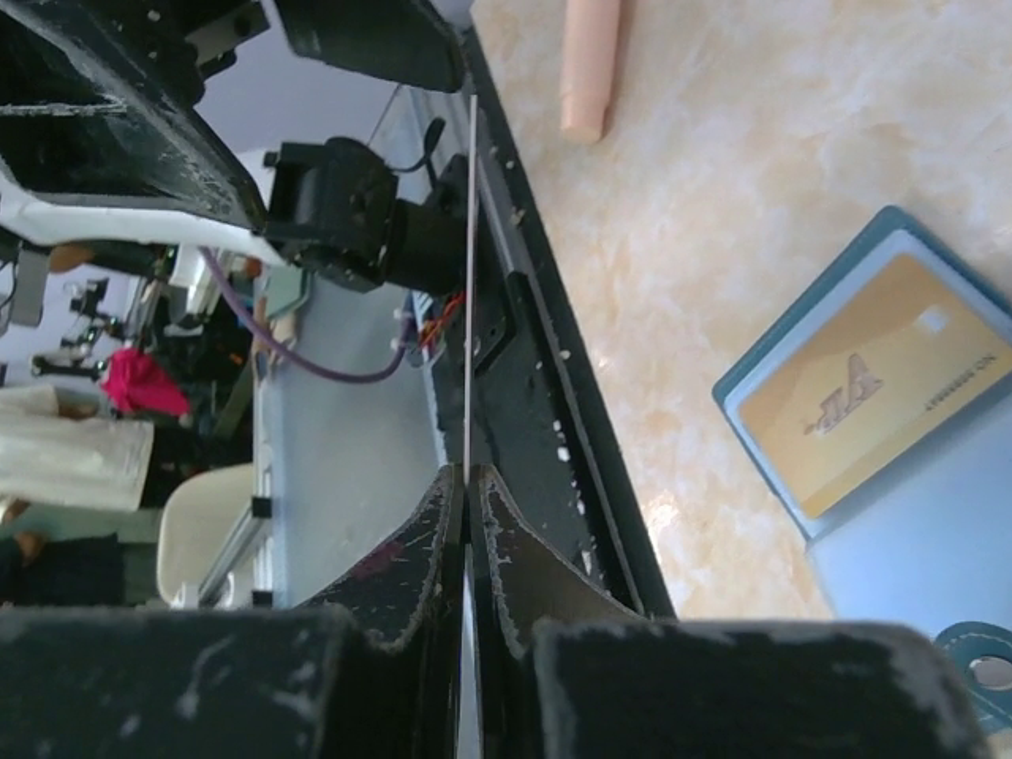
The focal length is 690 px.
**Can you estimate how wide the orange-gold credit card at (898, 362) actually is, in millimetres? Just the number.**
53

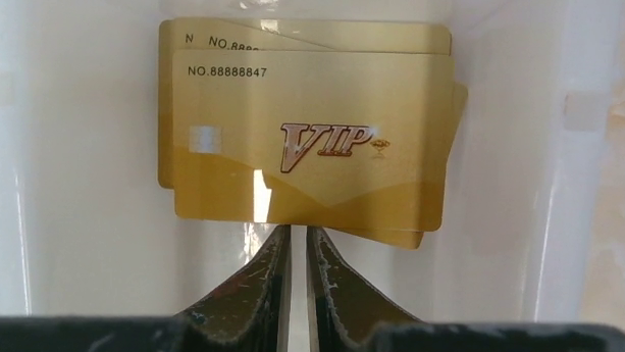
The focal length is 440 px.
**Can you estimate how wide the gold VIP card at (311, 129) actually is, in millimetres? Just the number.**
53

